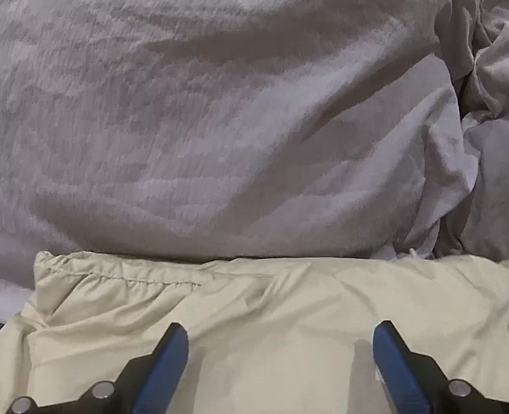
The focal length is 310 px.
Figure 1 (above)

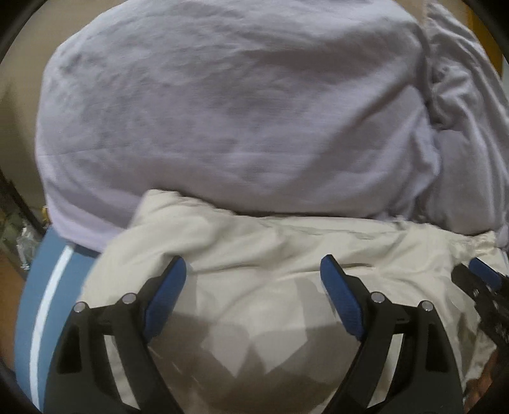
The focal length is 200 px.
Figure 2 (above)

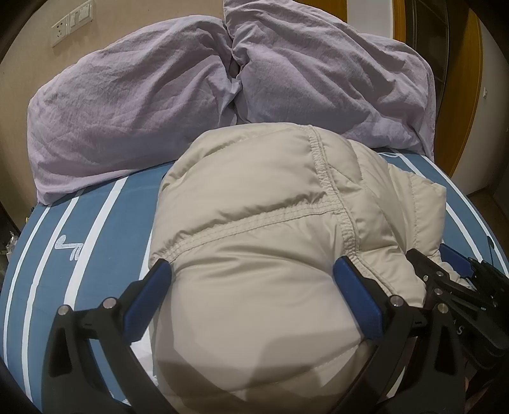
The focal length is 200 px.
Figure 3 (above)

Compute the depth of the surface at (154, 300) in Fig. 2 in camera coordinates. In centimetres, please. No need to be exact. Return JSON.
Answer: {"value_cm": 7}
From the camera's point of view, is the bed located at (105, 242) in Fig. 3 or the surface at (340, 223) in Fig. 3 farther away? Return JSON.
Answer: {"value": "bed located at (105, 242) in Fig. 3"}
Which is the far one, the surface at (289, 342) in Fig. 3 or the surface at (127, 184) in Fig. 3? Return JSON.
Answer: {"value": "surface at (127, 184) in Fig. 3"}
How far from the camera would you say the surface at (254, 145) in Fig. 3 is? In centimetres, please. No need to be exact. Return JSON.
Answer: {"value_cm": 15}
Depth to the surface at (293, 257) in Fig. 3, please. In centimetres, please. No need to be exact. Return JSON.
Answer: {"value_cm": 11}
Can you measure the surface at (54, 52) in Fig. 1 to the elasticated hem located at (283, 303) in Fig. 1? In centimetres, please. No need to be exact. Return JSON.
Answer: {"value_cm": 19}
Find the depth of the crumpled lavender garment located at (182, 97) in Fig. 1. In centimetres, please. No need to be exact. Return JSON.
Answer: {"value_cm": 15}
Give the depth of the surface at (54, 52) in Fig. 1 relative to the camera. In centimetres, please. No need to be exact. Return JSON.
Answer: {"value_cm": 13}
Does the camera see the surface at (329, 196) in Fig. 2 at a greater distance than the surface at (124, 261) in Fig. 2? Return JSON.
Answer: {"value": true}
